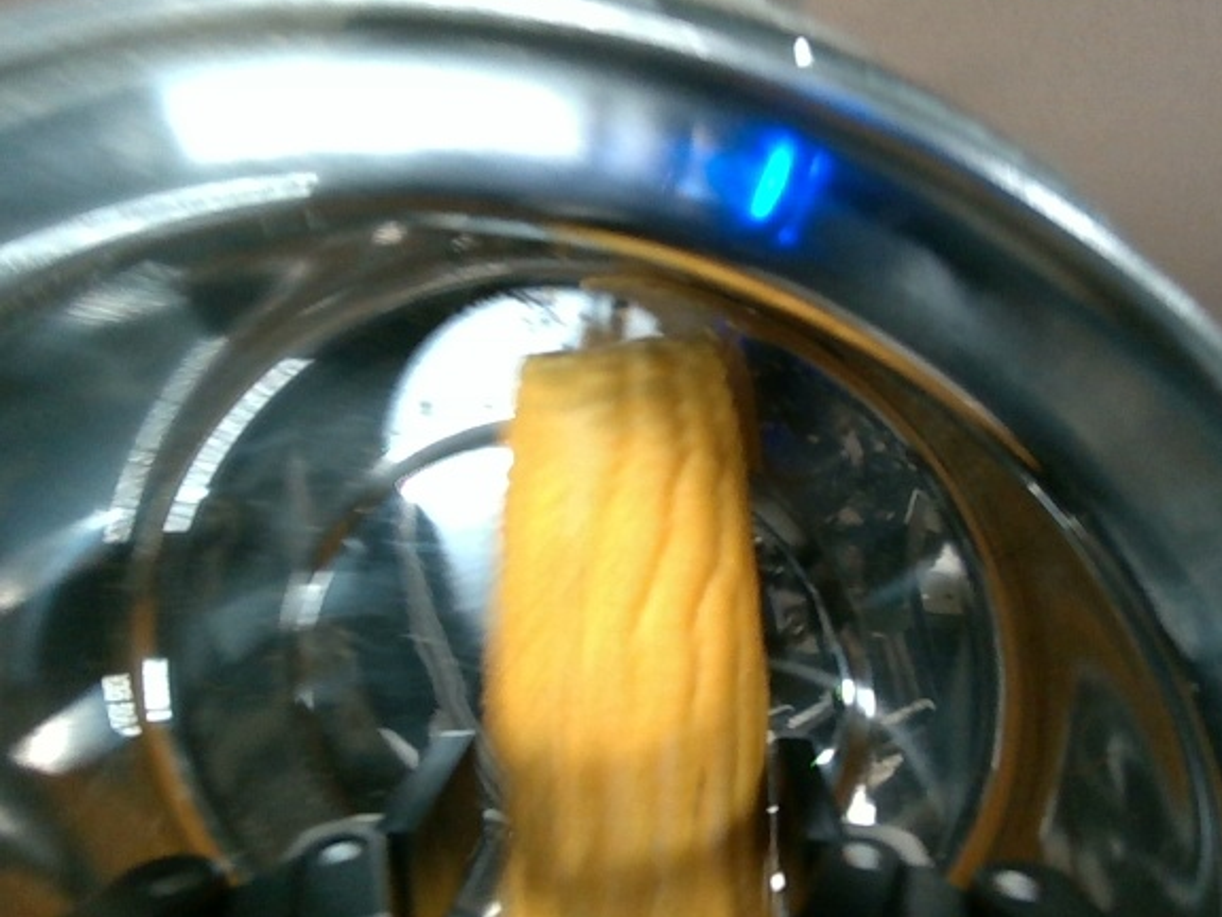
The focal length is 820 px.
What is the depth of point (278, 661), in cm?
21.4
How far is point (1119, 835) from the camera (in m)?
0.17
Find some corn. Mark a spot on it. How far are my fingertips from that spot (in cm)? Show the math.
Where the fingertips would meet: pixel (630, 780), depth ≈ 16.4 cm
Corn: pixel (626, 648), depth ≈ 14.1 cm
Forward = object depth - fingertip depth = 14.1 - 16.4 = -2.3 cm
Right of the fingertips ≈ 0.1 cm
Down from the fingertips ≈ -3.1 cm
Straight-line distance = sqrt(forward^2 + right^2 + down^2) = sqrt((-2.3)^2 + 0.1^2 + (-3.1)^2) = 3.9 cm
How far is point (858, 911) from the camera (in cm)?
10.1
